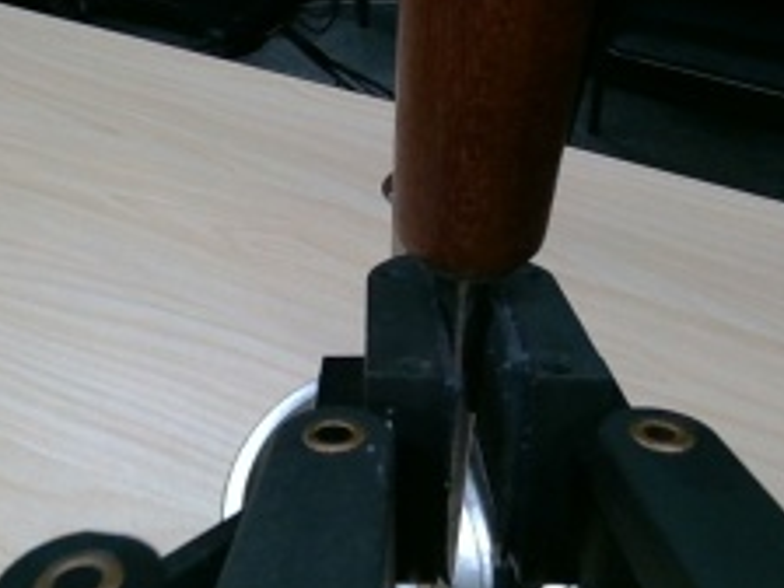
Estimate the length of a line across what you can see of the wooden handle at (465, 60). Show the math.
Physical size ≈ 1.8 cm
Edge pixels: (401, 58), (580, 64)
Size in the image = sqrt((580 - 401)^2 + (64 - 58)^2) = 179 px
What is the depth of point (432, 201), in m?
0.087
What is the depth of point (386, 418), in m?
0.077
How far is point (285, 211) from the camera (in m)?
0.455
